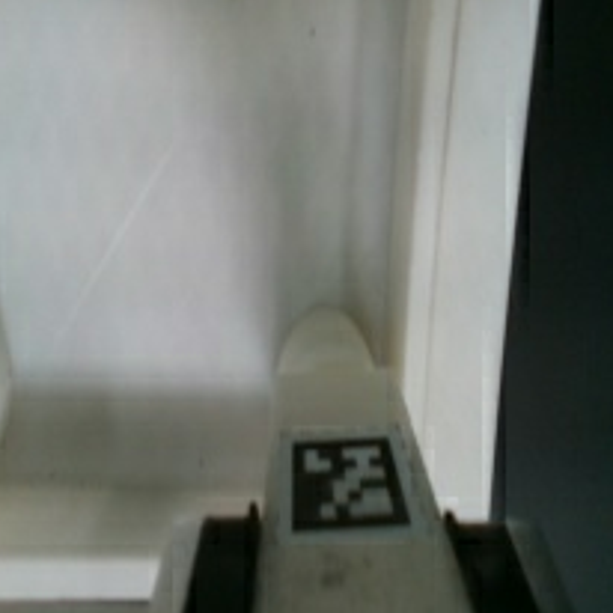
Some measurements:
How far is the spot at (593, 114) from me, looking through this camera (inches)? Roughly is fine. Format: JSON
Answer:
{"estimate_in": 6}
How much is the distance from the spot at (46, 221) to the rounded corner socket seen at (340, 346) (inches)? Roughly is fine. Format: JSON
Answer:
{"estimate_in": 4}
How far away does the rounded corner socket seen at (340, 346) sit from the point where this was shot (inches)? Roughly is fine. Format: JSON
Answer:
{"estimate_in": 5}
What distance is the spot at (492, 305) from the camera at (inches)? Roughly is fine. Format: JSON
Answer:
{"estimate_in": 5}
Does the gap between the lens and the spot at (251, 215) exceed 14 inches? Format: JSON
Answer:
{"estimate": false}
